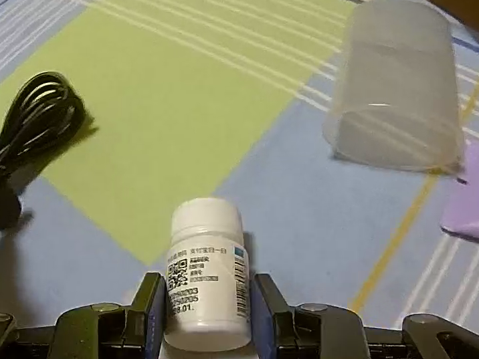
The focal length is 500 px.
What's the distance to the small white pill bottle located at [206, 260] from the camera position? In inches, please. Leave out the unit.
5.4
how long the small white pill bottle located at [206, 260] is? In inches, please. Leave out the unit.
1.8
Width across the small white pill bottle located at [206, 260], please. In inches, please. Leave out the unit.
0.9
